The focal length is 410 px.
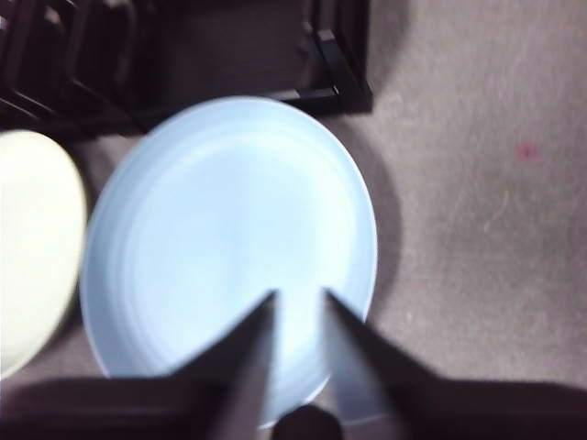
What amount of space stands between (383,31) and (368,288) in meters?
0.167

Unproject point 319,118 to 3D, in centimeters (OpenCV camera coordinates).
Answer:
(1.2, -6.6, 27.2)

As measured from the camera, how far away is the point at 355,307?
0.730 feet

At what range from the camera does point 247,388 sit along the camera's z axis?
8.1cm

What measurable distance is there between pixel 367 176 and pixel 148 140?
0.509 ft

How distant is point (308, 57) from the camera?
0.256 meters

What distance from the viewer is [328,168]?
256 millimetres

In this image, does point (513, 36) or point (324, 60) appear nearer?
point (324, 60)

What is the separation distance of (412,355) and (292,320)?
7.1cm

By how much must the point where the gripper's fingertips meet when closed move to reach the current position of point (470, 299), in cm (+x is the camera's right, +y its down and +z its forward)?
(8.7, 1.6, 8.0)

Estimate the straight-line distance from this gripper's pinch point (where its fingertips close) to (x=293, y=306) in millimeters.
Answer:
119

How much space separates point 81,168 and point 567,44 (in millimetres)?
354

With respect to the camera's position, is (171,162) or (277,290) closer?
(277,290)

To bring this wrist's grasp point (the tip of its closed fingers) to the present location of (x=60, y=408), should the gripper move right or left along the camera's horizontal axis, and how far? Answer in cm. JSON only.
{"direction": "left", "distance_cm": 3.0}

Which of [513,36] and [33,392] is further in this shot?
[513,36]

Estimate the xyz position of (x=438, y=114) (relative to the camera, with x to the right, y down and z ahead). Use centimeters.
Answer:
(8.0, -6.1, 24.1)

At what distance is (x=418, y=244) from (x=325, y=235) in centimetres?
5.5

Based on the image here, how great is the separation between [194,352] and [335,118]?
17.6 centimetres

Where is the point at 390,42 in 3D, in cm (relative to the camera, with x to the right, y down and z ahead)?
(5.7, -11.2, 26.4)

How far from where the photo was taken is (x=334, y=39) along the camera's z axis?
0.193 meters

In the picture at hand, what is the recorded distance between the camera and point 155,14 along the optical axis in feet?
1.083

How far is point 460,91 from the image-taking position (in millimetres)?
239

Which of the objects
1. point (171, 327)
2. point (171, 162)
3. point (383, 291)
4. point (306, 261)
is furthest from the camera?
point (171, 162)

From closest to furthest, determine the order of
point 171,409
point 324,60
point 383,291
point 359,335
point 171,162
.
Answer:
point 171,409, point 359,335, point 324,60, point 383,291, point 171,162

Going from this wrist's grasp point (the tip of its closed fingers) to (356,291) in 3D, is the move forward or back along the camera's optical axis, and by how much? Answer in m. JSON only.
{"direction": "forward", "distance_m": 0.095}

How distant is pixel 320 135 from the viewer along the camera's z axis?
25.0cm

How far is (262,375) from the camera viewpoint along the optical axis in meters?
0.097
